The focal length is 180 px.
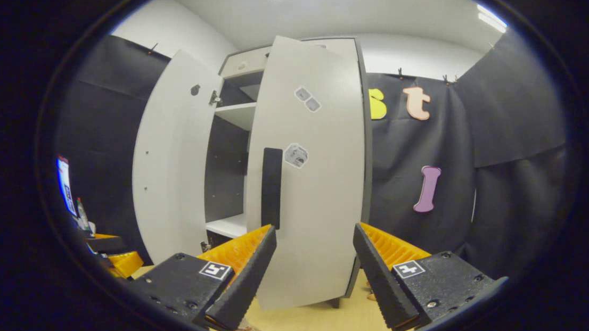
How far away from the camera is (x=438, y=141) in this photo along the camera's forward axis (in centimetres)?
69.6

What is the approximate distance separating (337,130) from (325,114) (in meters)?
0.049

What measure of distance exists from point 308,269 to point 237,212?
49.4 cm

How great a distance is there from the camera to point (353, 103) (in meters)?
0.381

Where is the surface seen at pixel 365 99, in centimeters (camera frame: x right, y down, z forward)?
(17.9, -19.2, 38.0)

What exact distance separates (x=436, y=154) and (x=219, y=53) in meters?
2.101

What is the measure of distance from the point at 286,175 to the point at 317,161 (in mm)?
71

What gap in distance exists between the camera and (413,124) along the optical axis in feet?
2.532

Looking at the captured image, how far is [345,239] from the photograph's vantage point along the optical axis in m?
0.360

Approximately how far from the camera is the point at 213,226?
20.29 inches

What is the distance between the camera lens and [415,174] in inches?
29.25

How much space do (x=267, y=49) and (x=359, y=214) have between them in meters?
0.680

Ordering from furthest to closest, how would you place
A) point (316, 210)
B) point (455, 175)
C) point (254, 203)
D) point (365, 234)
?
point (455, 175), point (316, 210), point (254, 203), point (365, 234)

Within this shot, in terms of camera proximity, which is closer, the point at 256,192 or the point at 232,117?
the point at 256,192

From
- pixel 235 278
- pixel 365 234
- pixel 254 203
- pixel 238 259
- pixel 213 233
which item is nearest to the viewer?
pixel 235 278

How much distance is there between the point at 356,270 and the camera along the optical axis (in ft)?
1.177

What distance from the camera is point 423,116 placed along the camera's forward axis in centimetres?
75.0

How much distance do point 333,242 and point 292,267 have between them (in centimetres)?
12.1

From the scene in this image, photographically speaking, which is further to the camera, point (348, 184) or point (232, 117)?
point (232, 117)

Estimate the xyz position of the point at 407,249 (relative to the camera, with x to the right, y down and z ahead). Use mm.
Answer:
(73, 66, 83)

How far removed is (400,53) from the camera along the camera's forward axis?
33.15 inches

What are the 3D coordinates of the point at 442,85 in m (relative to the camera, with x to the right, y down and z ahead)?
(0.975, -0.608, 0.687)

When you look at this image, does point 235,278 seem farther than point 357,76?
No
